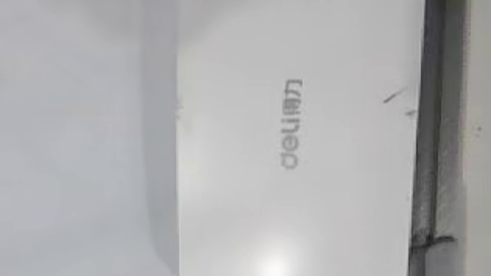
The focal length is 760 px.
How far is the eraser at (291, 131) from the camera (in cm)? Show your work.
Physical size ~ 6.0 cm
Edge pixels: (176, 131), (414, 133)
Size in the image = sqrt((414 - 176)**2 + (133 - 131)**2) = 238 px
Distance = focal length * physical size / size in the image = 760 * 6.0 / 238 = 19.2 cm
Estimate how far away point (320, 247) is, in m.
0.202
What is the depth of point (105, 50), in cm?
23.7
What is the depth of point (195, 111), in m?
0.201
